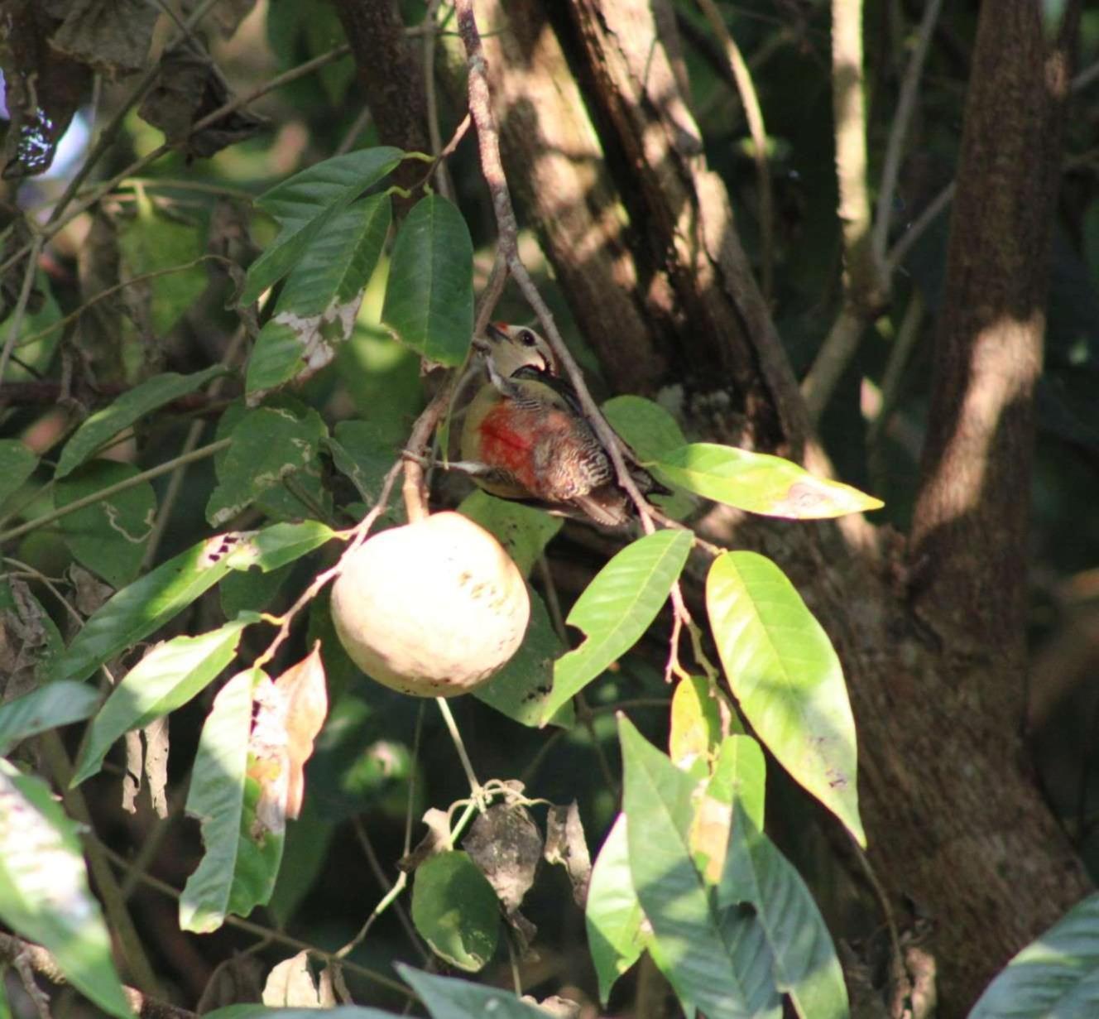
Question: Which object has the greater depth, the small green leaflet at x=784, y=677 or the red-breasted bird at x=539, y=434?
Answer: The red-breasted bird.

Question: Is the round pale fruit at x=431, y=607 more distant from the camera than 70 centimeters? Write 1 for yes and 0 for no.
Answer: 1

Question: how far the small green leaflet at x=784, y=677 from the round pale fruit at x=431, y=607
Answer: 15.5 centimeters.

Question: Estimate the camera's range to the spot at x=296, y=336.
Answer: 108.7 centimeters.

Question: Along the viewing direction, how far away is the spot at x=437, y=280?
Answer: 106.5 centimeters.

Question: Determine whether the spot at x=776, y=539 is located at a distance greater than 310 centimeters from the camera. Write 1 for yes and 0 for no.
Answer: 0

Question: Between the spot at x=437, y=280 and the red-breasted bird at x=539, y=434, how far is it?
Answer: 10.6 centimeters.

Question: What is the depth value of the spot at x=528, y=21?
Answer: 149.8 centimeters.

